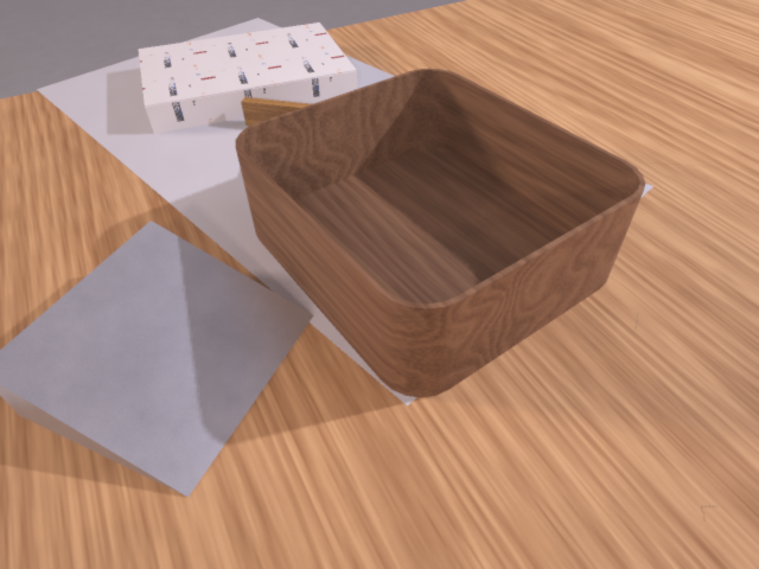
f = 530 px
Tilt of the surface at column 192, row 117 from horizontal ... 90°
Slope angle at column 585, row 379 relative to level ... 0°
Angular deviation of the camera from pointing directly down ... 44°
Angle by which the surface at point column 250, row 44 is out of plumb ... 90°
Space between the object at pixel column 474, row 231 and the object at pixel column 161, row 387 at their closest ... 5 mm
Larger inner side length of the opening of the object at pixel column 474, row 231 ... 199 mm
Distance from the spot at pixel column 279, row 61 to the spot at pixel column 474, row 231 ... 298 mm
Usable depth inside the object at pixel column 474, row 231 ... 70 mm
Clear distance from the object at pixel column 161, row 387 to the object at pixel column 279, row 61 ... 193 mm
